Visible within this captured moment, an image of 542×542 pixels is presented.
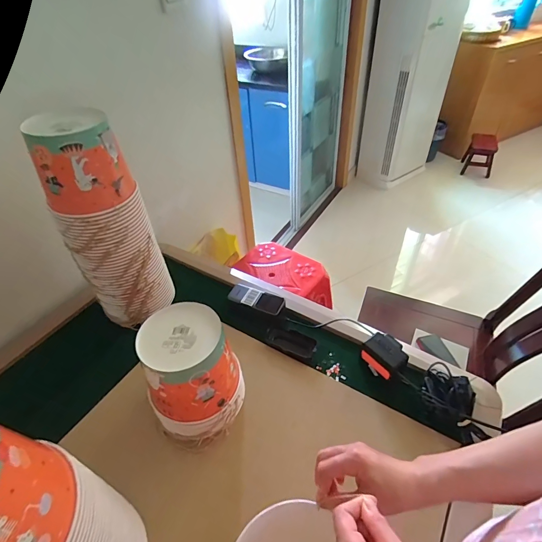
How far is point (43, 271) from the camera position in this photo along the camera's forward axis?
2.727 feet

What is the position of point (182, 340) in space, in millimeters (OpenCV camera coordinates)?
(-136, 107, 525)

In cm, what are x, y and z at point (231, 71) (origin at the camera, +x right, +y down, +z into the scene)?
(-14.4, -72.7, 123.8)

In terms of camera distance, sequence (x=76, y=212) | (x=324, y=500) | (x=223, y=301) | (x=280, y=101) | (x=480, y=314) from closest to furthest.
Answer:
(x=324, y=500) < (x=76, y=212) < (x=223, y=301) < (x=280, y=101) < (x=480, y=314)

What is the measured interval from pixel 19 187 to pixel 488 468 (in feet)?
3.25

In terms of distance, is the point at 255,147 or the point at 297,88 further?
the point at 255,147

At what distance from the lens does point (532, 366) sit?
2.795 feet

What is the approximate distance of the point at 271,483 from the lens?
21.27 inches

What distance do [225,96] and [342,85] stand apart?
1.69m

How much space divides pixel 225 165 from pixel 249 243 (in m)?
0.37

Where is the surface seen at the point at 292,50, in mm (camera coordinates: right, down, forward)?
(108, -1130, 1743)

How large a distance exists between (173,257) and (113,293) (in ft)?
0.78

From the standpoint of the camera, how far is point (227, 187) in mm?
1421

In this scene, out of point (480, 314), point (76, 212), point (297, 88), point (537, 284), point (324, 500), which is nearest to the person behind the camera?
point (324, 500)

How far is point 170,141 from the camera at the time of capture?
4.217 ft

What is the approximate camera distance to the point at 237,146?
135.3 centimetres

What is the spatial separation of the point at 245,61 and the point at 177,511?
2.70m

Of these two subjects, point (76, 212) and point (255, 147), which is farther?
point (255, 147)

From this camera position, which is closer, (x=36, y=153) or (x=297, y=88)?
(x=36, y=153)

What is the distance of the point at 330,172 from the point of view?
8.521 feet

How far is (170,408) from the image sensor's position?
539 millimetres

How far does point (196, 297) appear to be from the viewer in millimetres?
844

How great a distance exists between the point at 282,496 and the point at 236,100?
1253 mm
